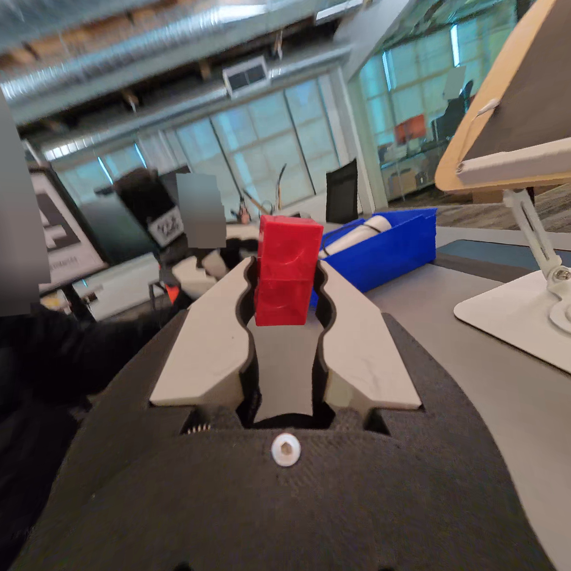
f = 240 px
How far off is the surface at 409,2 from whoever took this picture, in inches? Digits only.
108.7

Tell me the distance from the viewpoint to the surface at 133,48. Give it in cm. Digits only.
242.4

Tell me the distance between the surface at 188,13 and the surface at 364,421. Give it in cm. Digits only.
376.1

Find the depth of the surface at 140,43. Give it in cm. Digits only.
242.0

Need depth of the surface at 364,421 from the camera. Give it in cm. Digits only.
6.5

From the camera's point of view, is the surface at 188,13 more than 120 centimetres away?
Yes

